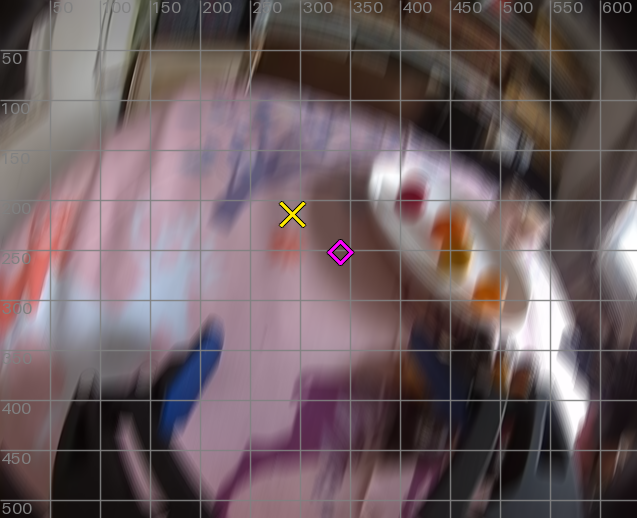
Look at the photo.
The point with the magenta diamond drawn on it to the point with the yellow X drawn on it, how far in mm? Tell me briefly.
~54 mm
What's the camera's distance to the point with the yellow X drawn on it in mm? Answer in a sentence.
It's roughly 218 mm from the lens.
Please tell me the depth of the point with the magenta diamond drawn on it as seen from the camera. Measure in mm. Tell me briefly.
Maybe 208 mm.
